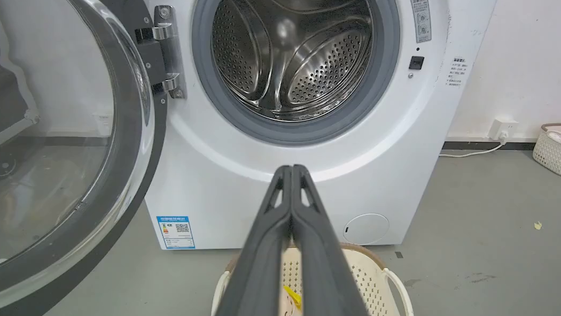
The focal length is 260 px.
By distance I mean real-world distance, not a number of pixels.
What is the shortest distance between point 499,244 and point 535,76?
29.58 inches

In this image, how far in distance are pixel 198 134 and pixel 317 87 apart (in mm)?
434

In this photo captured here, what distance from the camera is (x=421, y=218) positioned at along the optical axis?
0.773m

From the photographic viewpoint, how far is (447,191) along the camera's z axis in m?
0.884

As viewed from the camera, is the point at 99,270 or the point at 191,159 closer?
the point at 191,159

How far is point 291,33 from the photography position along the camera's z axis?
2.406 ft

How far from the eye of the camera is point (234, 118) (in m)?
0.481

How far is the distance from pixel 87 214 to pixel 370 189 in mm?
482

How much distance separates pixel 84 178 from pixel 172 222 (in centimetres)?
28.5

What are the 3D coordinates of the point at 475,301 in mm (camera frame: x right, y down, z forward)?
(447, 331, 553)

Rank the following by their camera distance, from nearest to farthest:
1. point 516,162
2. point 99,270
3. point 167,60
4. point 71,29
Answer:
point 71,29, point 167,60, point 99,270, point 516,162

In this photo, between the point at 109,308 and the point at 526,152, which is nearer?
the point at 109,308

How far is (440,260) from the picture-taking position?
0.648 meters

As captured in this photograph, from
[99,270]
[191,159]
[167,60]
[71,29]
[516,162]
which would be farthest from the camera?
[516,162]

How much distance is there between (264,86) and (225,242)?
0.473 m

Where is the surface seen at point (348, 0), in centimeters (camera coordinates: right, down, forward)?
(17.6, -41.1, 66.0)

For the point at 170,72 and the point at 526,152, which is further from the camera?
the point at 526,152

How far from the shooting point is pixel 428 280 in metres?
0.603

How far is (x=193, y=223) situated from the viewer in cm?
58.7

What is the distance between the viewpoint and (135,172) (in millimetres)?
292

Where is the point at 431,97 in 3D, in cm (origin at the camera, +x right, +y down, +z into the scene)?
(26.6, -10.8, 44.1)

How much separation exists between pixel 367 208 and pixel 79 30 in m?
0.561

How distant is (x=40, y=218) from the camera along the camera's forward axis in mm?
289
